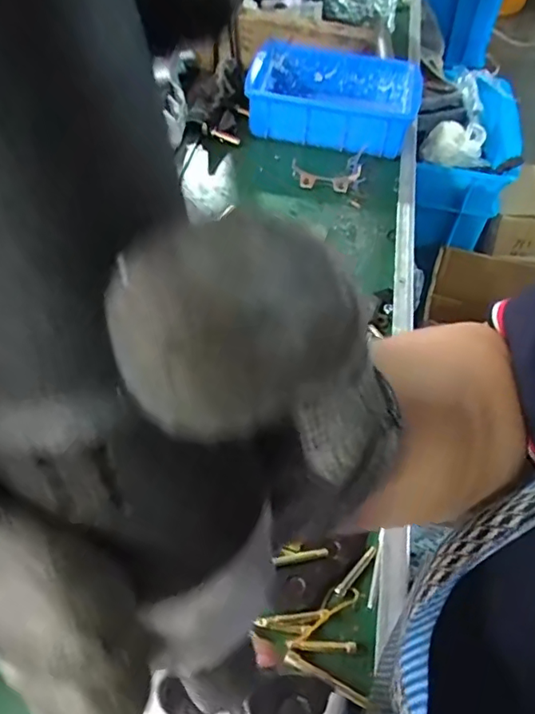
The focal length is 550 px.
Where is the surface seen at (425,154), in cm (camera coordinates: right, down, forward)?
(30.5, -39.1, 106.1)

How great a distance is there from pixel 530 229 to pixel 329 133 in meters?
0.571

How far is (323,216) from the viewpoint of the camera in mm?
611

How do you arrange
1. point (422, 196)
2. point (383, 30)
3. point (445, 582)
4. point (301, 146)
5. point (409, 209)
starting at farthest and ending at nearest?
point (422, 196) > point (383, 30) > point (301, 146) > point (409, 209) > point (445, 582)

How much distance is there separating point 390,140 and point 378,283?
0.229 metres

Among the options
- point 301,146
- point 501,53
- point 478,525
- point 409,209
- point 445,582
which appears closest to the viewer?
point 445,582

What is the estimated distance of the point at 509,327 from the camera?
0.267m

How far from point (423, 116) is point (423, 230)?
0.725 ft

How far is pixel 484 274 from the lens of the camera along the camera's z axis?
108.7 centimetres

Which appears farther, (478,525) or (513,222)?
(513,222)

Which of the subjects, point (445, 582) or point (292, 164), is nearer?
point (445, 582)

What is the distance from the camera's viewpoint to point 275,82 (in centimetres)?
75.8

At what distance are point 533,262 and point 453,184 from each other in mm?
269

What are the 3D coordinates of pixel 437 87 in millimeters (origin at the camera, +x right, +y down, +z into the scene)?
(329, -520, 1060)

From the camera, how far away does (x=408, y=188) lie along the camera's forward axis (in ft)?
2.161

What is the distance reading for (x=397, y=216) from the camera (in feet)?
2.038

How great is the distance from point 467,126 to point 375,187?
0.518 metres

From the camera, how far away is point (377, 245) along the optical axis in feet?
1.933

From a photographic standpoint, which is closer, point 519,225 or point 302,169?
point 302,169

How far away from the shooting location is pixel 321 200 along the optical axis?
0.642m

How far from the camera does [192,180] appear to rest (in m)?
0.631

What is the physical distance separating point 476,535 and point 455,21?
1.634m

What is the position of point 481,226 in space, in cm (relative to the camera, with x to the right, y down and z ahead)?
(40.7, -24.8, 104.3)
